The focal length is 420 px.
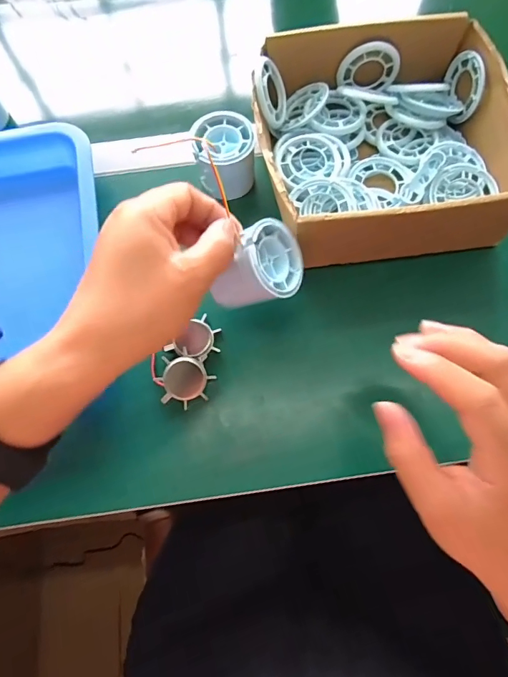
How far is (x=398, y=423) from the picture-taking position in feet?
0.757

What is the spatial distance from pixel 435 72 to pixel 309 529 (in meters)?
0.462

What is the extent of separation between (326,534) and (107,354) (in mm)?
311

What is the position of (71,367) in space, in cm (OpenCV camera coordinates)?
(-8.8, 1.3, 20.1)

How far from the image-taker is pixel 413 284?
1.227ft

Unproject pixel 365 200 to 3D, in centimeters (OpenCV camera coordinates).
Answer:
(9.3, -11.6, 33.8)

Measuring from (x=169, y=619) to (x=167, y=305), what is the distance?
0.347 m

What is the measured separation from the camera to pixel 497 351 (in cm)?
21.1

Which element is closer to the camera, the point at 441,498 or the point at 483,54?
the point at 441,498

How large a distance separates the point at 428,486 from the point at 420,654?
253 mm

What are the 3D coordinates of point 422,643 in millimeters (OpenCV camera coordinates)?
(148, 267, 378)

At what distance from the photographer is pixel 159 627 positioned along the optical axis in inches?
16.27

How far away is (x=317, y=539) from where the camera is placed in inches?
16.22

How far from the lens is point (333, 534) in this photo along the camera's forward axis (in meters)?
0.418

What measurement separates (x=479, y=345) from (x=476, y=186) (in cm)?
20.6

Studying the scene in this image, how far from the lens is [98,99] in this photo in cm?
61.1

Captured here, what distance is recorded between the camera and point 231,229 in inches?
10.21

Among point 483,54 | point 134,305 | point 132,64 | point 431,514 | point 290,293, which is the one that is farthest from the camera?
point 132,64

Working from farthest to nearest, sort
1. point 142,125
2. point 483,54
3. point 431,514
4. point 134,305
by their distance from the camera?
point 142,125, point 483,54, point 431,514, point 134,305

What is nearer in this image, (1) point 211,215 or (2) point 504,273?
(1) point 211,215

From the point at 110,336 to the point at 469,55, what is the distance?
391 mm

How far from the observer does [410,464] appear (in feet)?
0.747

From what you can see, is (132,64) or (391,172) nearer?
(391,172)
